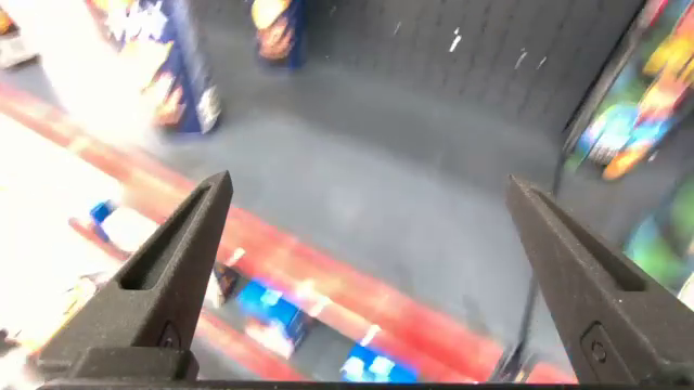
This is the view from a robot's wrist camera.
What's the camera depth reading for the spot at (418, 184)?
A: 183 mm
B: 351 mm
B

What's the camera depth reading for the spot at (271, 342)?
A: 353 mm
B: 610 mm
B

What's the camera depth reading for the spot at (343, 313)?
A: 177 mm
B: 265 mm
B

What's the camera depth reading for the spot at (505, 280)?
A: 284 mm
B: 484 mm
A

